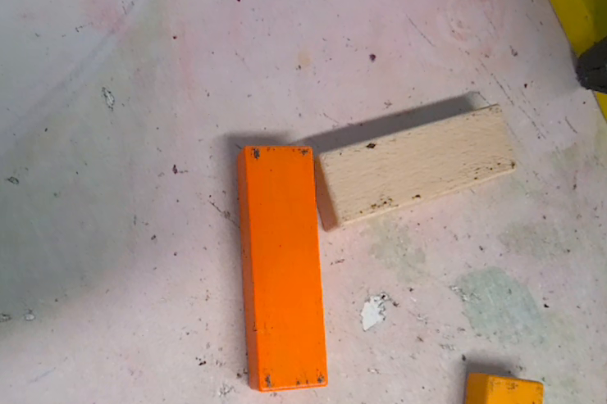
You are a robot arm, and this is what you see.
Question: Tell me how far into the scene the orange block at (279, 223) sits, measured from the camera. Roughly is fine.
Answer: 8 inches

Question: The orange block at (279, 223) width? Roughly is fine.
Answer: 1 inch

